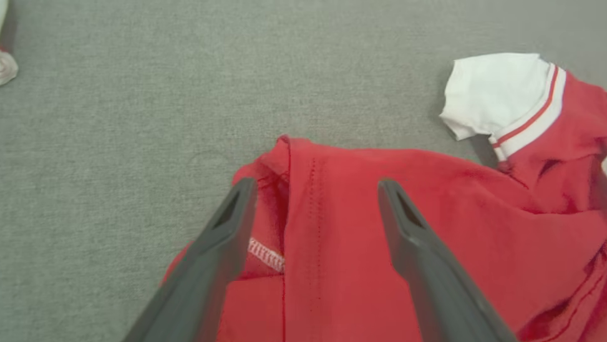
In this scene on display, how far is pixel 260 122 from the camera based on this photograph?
19.7 cm

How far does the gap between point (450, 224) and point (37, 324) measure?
0.735 feet

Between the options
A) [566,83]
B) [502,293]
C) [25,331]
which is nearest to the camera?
[25,331]

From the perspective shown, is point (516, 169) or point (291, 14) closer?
point (516, 169)

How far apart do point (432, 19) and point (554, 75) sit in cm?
12.1

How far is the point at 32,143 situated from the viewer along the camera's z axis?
16.5 cm

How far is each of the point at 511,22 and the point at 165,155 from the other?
372 millimetres

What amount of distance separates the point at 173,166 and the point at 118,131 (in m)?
0.039

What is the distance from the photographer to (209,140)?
185 millimetres

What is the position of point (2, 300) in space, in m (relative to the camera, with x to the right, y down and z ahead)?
(-0.145, 0.062, 0.136)

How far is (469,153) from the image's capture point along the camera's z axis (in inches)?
8.86

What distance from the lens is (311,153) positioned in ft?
0.531

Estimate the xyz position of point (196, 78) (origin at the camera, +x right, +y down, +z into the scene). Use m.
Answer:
(-0.071, -0.062, 0.202)

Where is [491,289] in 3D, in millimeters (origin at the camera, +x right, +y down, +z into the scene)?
(109, 69, 169)

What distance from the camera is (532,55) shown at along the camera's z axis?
259 mm

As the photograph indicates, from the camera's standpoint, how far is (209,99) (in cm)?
19.7

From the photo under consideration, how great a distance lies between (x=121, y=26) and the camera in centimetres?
20.9

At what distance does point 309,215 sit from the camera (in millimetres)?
156

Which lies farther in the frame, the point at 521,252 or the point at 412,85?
the point at 412,85

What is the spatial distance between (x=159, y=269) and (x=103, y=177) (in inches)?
2.39

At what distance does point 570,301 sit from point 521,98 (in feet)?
0.489

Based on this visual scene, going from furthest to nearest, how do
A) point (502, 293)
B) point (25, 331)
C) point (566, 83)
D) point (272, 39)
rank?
point (566, 83) → point (272, 39) → point (502, 293) → point (25, 331)

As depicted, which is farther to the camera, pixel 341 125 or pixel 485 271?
pixel 341 125
